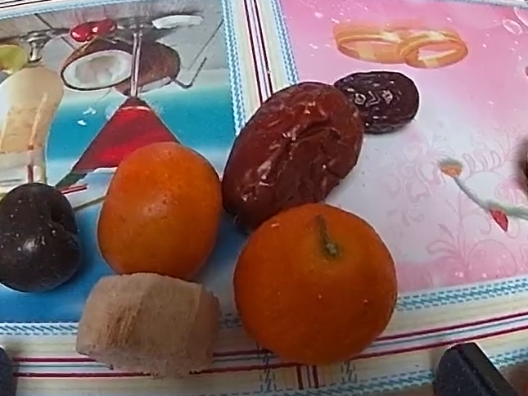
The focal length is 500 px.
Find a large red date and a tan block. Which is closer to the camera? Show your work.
Large red date: at (295, 153), depth ≈ 12.0 cm
Tan block: at (148, 323), depth ≈ 9.3 cm
Depths: 9.3 < 12.0
Closer: tan block
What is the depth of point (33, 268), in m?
0.11
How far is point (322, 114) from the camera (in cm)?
12.3
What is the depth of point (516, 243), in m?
0.13
